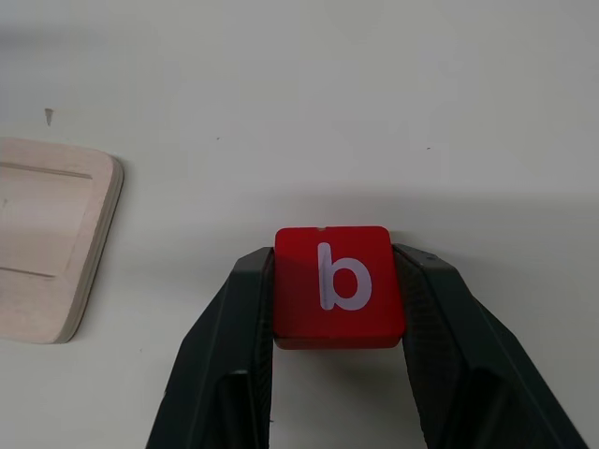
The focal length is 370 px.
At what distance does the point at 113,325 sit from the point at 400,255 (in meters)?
0.085

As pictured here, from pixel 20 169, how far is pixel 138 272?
0.197 feet

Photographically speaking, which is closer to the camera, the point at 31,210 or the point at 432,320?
the point at 432,320

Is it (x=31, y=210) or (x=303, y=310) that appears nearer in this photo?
(x=303, y=310)

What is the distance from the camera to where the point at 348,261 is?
93mm

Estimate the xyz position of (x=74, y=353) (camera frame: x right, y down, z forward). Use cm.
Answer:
(-6.4, 3.7, 10.7)

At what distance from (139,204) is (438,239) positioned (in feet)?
0.324

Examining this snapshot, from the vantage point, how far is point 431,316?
70 millimetres

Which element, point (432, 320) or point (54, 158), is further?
point (54, 158)

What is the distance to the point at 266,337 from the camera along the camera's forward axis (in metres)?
0.071

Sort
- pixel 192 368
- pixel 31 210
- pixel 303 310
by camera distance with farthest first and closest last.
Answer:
pixel 31 210
pixel 303 310
pixel 192 368

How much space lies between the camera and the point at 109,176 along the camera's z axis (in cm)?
12.3

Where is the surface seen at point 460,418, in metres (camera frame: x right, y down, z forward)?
(0.029, 0.034, 0.064)

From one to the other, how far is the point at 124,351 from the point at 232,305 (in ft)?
0.191

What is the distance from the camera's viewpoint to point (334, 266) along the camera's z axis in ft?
0.305

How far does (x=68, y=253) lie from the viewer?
4.67 inches

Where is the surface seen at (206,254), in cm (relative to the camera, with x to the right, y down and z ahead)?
(-2.8, 0.9, 11.8)

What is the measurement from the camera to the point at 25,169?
0.421 ft

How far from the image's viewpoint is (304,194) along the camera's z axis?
0.124 meters

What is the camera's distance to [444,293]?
0.232 ft

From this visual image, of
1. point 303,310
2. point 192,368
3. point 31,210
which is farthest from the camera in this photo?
point 31,210

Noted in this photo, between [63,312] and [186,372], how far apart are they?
2.80 inches

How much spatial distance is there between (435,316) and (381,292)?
0.073ft
